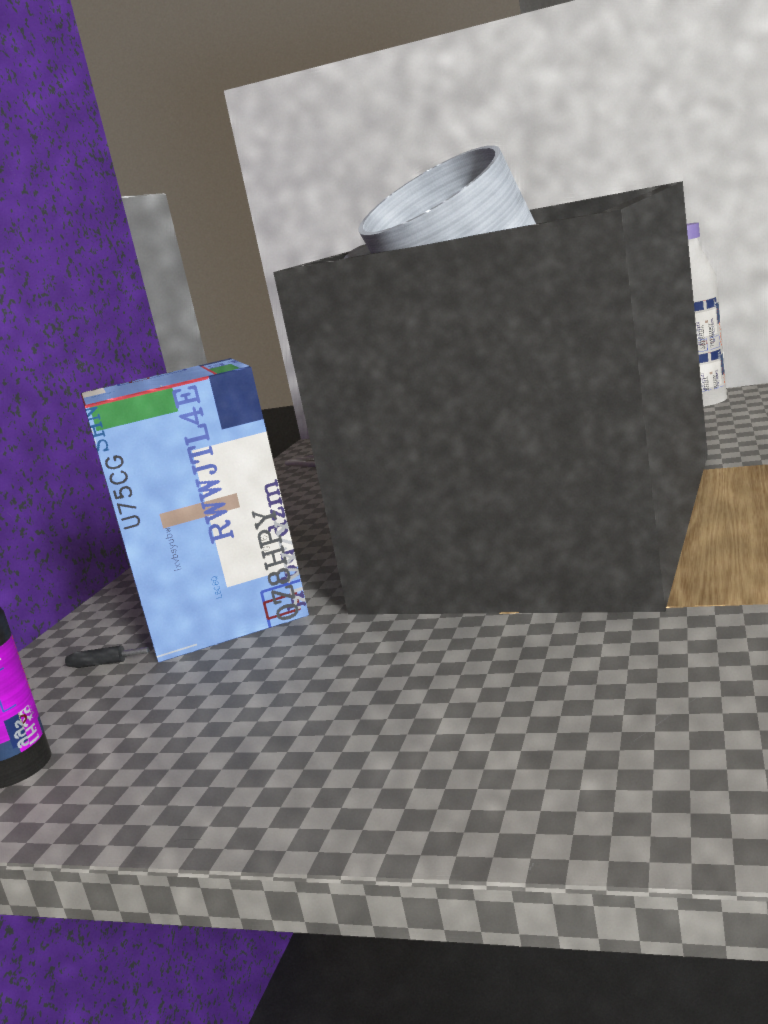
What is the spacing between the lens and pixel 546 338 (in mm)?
510

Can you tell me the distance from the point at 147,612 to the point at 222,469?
0.101 m

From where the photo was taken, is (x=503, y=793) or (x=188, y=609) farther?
(x=188, y=609)

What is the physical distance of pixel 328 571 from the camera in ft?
2.312

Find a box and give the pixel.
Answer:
(197, 504)

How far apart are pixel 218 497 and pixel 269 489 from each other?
0.106 ft

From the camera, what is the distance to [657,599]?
0.538m

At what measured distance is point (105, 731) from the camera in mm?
530

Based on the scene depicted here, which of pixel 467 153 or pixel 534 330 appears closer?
pixel 534 330

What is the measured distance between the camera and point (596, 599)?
552mm

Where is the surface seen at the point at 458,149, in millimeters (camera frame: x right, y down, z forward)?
(80, -390, 1029)

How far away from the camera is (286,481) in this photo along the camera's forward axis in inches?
38.64

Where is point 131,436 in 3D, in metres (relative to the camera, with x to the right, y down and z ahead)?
(-0.150, -0.045, 0.568)

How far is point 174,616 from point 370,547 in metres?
0.131

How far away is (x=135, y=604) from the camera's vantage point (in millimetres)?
716

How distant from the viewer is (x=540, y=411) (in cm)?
52.5

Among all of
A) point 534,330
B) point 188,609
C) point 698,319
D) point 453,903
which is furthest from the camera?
point 698,319

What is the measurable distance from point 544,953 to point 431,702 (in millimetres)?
933
